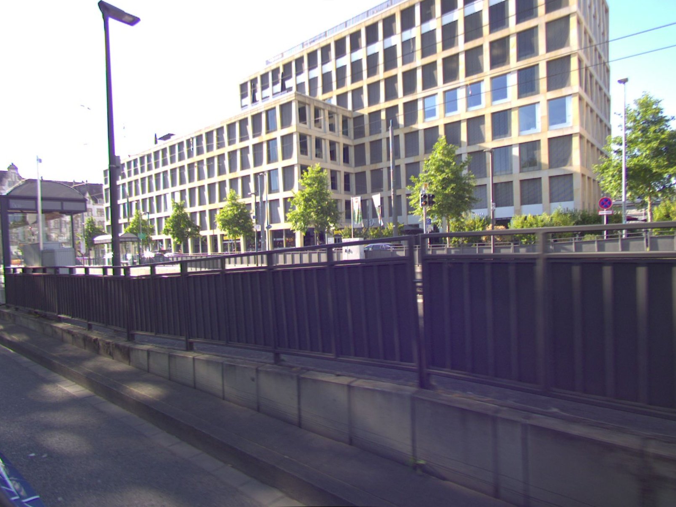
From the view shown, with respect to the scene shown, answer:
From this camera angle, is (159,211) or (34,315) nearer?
(34,315)

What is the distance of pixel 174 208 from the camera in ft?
183

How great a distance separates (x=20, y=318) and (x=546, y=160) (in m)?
44.8

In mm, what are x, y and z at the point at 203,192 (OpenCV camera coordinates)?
(-20435, -8890, 63342)

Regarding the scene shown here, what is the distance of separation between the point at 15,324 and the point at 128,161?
261ft

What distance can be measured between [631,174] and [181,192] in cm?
6066

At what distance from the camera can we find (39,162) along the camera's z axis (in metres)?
7.96

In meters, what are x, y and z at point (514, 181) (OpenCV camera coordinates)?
(18.45, -7.30, 44.32)

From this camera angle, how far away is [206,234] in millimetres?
62698

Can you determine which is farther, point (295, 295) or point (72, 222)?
point (295, 295)

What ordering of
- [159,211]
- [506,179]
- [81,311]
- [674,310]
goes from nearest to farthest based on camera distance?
[674,310] → [81,311] → [506,179] → [159,211]

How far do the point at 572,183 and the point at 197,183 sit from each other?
164ft

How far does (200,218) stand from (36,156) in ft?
191

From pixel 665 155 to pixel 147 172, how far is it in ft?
242

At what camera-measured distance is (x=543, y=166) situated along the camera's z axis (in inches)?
1676

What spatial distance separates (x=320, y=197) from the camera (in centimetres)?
4010

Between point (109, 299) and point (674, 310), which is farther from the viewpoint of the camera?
point (109, 299)

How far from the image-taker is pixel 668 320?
6.16 ft

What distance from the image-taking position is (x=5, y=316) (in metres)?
8.96

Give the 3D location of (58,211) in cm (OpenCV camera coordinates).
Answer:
(-712, -104, 1058)

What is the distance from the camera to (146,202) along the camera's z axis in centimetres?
7465

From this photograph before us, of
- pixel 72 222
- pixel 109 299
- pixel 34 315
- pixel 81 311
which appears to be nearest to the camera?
pixel 109 299

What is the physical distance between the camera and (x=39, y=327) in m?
7.41
